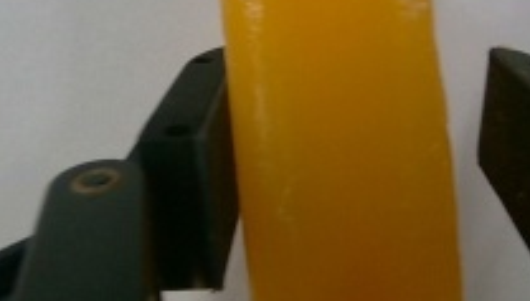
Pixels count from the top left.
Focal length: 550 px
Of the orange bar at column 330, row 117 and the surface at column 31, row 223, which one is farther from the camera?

The surface at column 31, row 223.

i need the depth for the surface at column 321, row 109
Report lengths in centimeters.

7.3 centimeters.

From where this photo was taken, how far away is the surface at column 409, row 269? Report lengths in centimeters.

6.6 centimeters.

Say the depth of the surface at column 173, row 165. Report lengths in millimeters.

77 millimeters.

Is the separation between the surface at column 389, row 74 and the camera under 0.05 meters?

Nope.

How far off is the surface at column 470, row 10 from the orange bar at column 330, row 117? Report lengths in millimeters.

80 millimeters.

